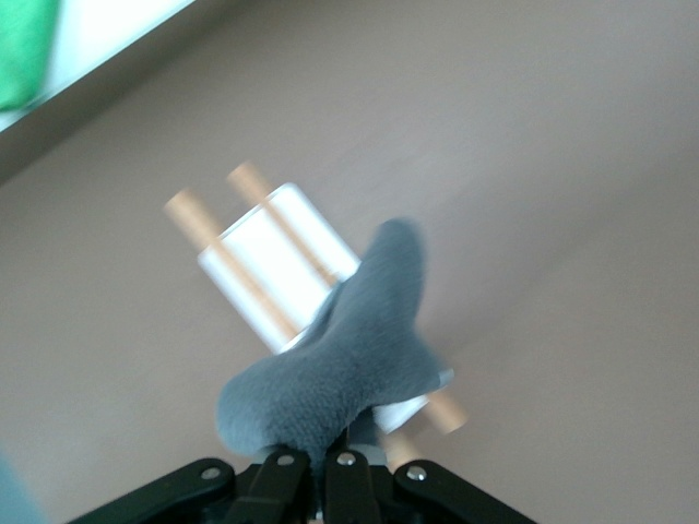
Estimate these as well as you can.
How far does the camera sit from the towel at pixel (350, 349)? -> 150 mm
For this image, determine the depth of the spot at pixel (389, 233). -> 202 mm
Give me the range from the camera to the spot at pixel (455, 393). -> 392 mm
Tell me the distance from the camera to the spot at pixel (551, 322). -> 398 mm
What depth does the camera see the spot at pixel (251, 167) at? -> 404 mm
I'd like the distance from the camera to the spot at pixel (180, 16). -> 402 mm
Estimate how far the spot at pixel (389, 233) lies from the towel at pixel (350, 349) in the physical scene. -> 71 mm
